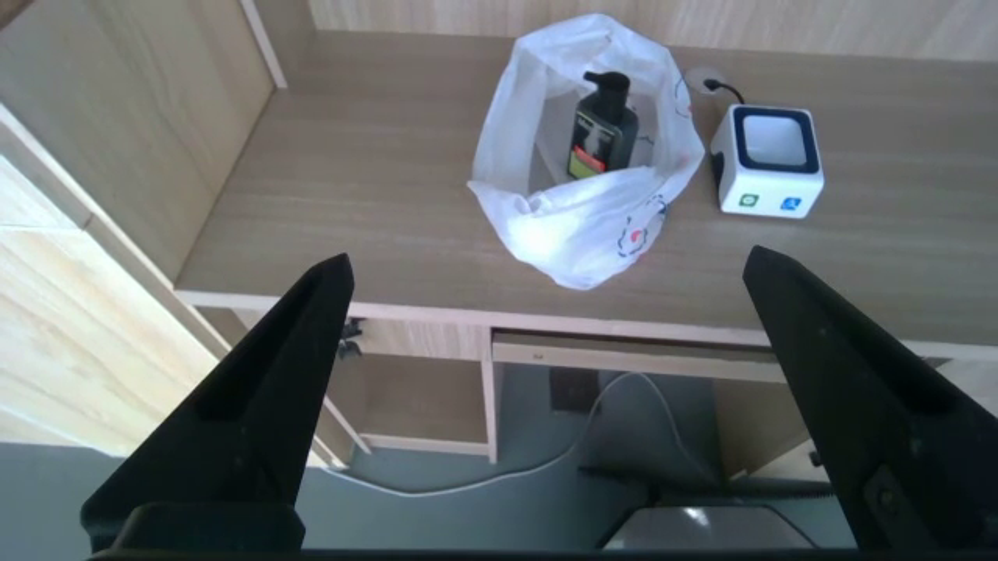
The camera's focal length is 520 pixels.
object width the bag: 21.4 centimetres
